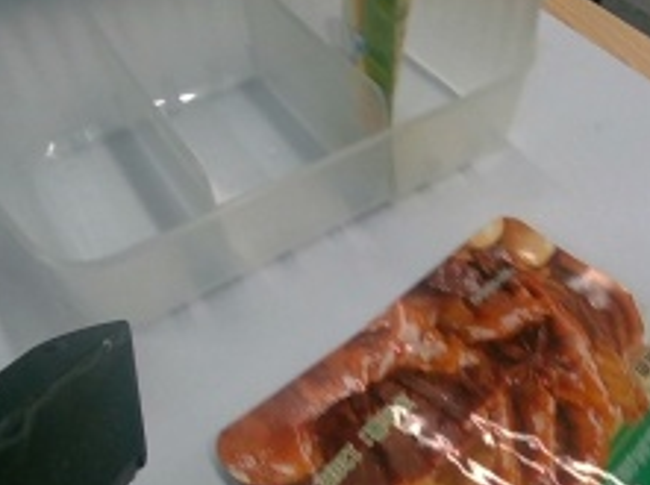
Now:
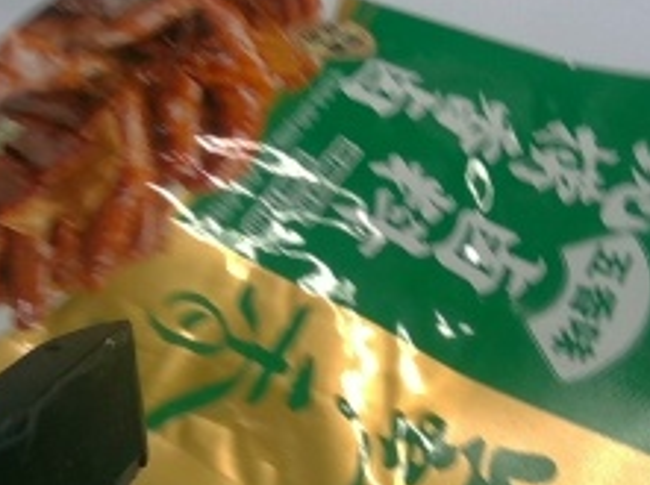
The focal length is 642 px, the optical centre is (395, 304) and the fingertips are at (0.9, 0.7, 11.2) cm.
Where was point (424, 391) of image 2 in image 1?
out of view
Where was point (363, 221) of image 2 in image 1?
out of view
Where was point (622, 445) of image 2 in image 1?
out of view
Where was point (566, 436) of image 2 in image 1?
out of view
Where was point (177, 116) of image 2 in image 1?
[540, 428]
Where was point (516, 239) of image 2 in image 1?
out of view
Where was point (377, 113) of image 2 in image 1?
out of view
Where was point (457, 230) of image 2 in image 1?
out of view
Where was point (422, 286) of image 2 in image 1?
out of view
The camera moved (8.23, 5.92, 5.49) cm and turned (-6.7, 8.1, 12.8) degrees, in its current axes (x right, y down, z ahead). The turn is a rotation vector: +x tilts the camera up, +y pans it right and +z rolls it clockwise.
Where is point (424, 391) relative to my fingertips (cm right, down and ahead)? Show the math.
Same point in image 1: out of view, so can't triangulate
Depth ~ 13.8 cm
Right of the camera = (x - centre x) * depth / focal length = (424 - 395) * 13.8 / 642 = 0.6 cm
Down from the camera = (y - centre y) * depth / focal length = (391 - 304) * 13.8 / 642 = 1.9 cm
Offset = (right, down, depth) - fingertips = (0.6, 1.9, 13.8) - (0.9, 0.7, 11.2) = (-0.3, 1.2, 2.6) cm
Between the fingers? no
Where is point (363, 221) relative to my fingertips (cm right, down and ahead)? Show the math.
Same point in image 1: out of view, so can't triangulate
Depth ~ 15.8 cm
Right of the camera = (x - centre x) * depth / focal length = (363 - 395) * 15.8 / 642 = -0.8 cm
Down from the camera = (y - centre y) * depth / focal length = (221 - 304) * 15.8 / 642 = -2.0 cm
Offset = (right, down, depth) - fingertips = (-0.8, -2.0, 15.8) - (0.9, 0.7, 11.2) = (-1.7, -2.7, 4.6) cm
Between the fingers? no
